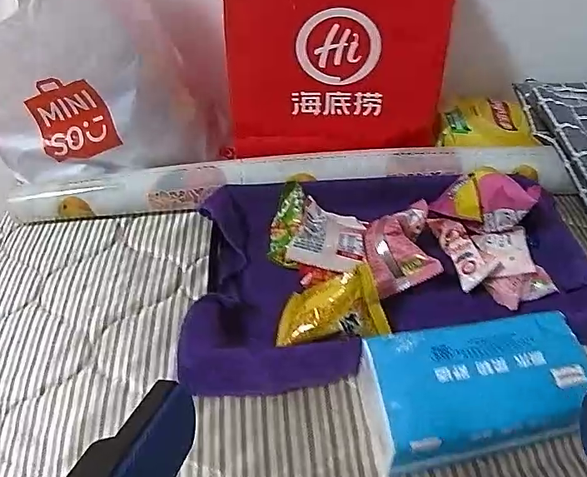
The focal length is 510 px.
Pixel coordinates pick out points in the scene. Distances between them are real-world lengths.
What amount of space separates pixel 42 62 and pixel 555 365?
1.651 feet

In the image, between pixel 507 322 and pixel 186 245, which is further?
pixel 186 245

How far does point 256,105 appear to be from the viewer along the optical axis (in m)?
0.531

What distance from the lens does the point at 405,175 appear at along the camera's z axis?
1.694 feet

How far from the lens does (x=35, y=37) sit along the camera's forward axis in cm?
40.0

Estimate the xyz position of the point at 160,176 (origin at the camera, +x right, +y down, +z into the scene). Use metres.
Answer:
(-0.137, -0.062, 0.509)

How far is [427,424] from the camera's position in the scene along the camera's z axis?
0.281 metres

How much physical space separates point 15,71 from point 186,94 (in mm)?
188

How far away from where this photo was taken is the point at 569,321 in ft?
1.179

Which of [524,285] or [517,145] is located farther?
[517,145]

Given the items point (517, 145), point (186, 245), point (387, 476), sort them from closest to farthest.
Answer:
1. point (387, 476)
2. point (186, 245)
3. point (517, 145)

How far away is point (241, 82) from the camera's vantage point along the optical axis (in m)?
0.513

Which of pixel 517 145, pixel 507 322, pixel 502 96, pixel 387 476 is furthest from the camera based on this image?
pixel 502 96

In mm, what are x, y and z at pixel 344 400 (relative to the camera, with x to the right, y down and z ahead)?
(35, 119, 362)

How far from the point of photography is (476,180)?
0.440 meters

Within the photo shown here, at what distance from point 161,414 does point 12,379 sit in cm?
36.5

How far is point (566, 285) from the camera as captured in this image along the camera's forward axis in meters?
0.410

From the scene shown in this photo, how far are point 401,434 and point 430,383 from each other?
4.1 centimetres

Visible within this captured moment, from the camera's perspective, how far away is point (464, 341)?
0.323 metres

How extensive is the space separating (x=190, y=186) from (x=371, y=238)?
19.9 centimetres

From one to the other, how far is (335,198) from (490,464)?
0.976ft

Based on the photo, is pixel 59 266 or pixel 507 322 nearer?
pixel 507 322

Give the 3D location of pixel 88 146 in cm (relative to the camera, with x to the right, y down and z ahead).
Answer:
(-21.7, -9.4, 50.2)
